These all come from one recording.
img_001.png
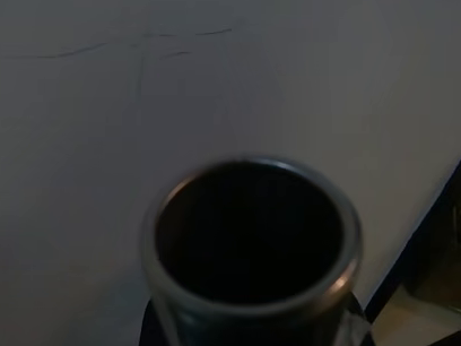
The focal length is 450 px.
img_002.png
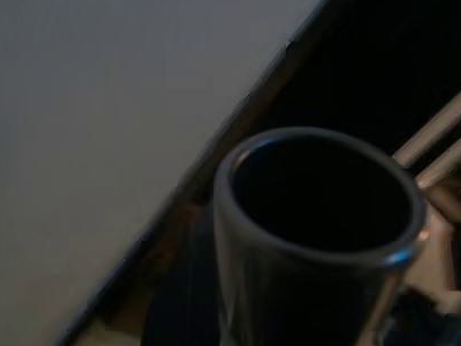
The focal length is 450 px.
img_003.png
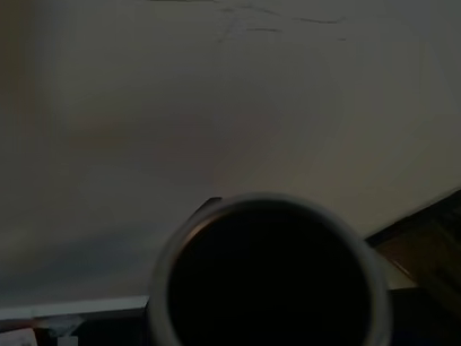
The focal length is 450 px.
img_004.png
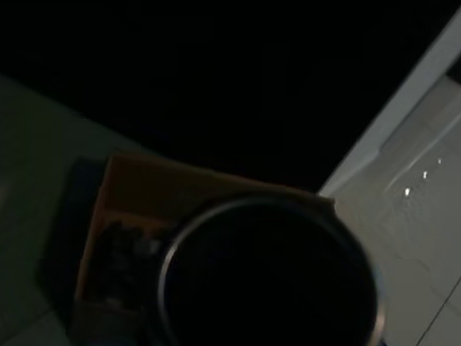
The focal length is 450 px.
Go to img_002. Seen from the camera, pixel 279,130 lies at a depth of 7 cm.
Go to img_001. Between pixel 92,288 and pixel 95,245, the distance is 4 cm.
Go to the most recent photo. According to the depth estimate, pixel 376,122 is 74 cm from the camera.
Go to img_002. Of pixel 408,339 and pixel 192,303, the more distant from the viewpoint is pixel 408,339.
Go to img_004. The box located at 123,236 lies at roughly 81 cm from the camera.
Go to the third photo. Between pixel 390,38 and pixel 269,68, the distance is 5 cm.
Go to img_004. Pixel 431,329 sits 94 cm from the camera.
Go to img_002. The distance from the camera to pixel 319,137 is 7 cm.
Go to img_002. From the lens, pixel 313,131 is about 7 cm away.
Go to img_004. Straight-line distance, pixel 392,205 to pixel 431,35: 60 cm.
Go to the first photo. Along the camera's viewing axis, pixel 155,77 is 18 cm out.
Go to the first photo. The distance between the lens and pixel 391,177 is 35 cm.
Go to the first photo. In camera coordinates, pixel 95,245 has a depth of 23 cm.
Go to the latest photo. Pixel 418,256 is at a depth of 104 cm.
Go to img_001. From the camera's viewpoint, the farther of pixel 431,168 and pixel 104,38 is pixel 431,168.
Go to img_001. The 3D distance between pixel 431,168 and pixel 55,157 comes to 29 cm.
